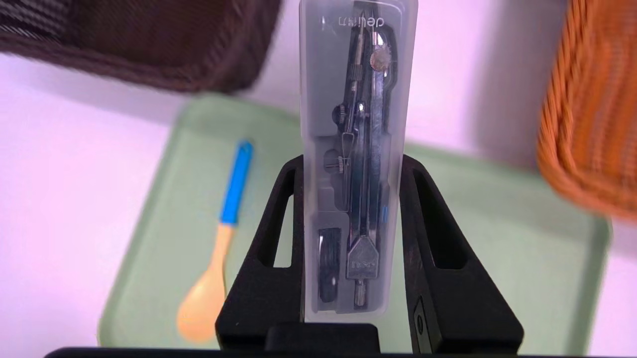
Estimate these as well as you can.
depth reading for the spot at pixel column 336, row 145	10 cm
real distance the spot at pixel column 32, row 78 to the spot at pixel column 586, row 200	55 cm
depth of the spot at pixel column 544, row 309	24 cm
